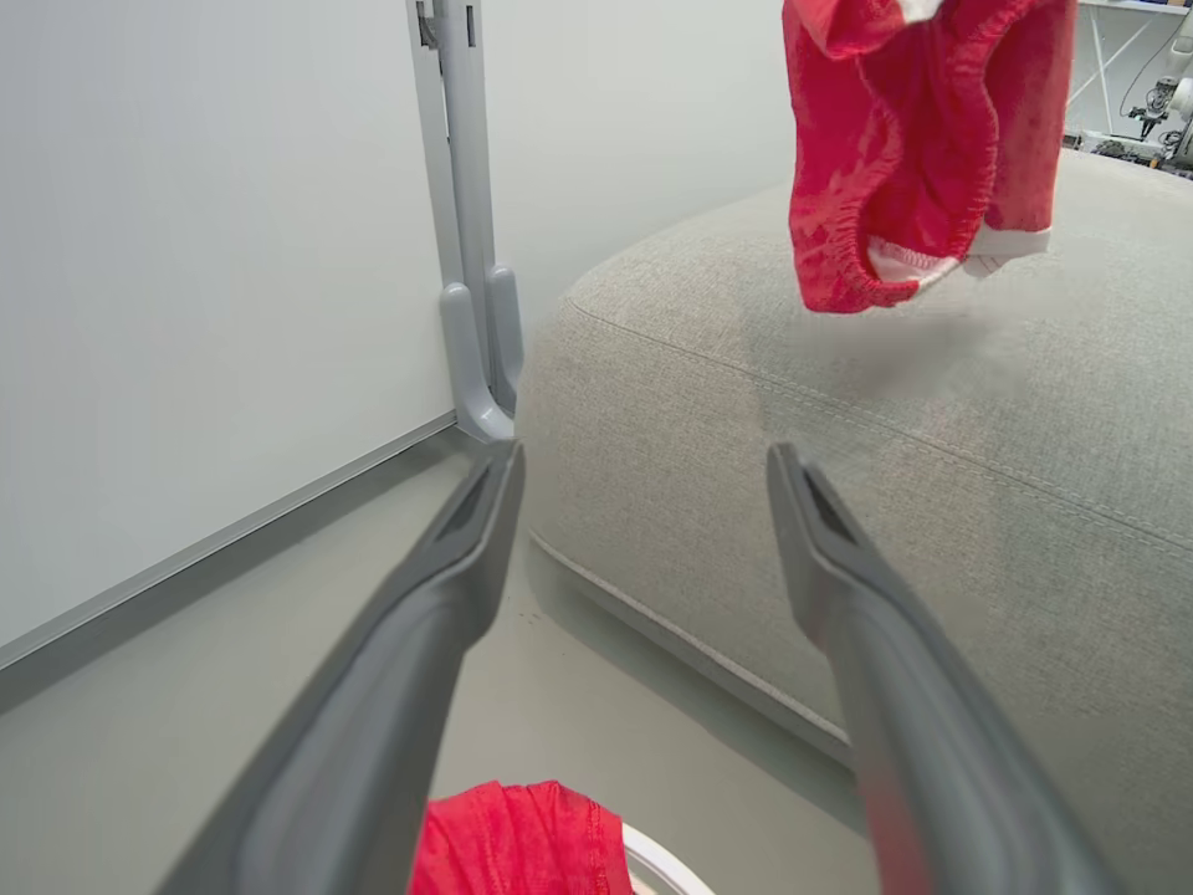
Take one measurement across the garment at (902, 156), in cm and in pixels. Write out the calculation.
Physical span: about 12.5 cm
Endpoints: (797, 156), (1056, 156)
Span in the image = 1056 - 797 = 259 px
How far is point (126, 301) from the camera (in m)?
0.448
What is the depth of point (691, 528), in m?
0.417
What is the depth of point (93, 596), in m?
0.512
